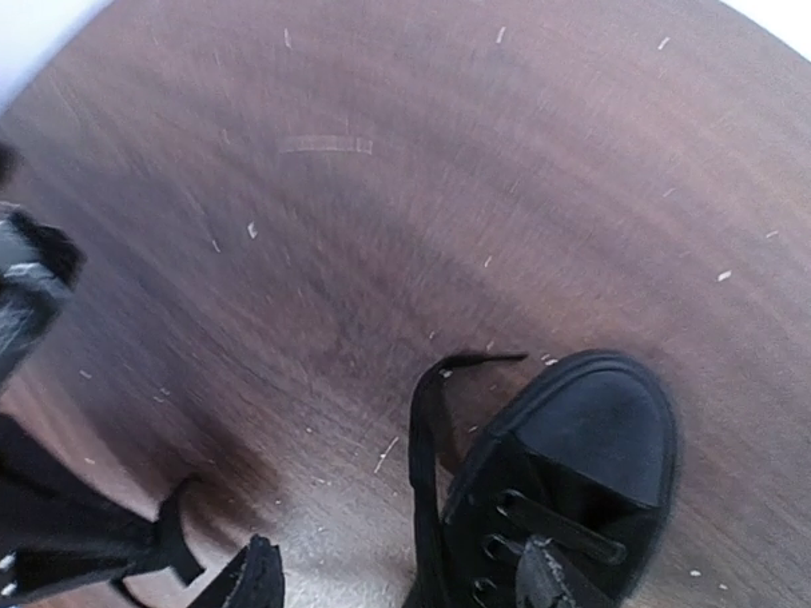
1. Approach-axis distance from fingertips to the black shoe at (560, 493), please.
I'd say 4.0 centimetres.
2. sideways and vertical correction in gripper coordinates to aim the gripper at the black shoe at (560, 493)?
The gripper should go 5.6 centimetres to the right and 2.3 centimetres down.
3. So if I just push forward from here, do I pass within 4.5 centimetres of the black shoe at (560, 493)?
No.
